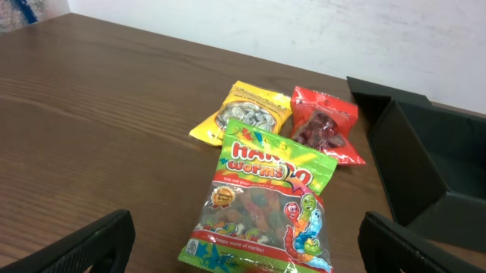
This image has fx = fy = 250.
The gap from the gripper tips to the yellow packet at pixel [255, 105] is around 28.8 cm.
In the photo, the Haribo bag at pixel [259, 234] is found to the right of the gripper.
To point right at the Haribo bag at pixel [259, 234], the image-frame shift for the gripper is down.
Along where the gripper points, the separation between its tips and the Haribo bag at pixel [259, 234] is 9.7 cm.
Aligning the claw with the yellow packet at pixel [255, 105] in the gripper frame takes 1.6 cm to the right and 4.9 cm down.
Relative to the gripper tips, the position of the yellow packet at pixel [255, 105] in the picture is higher.
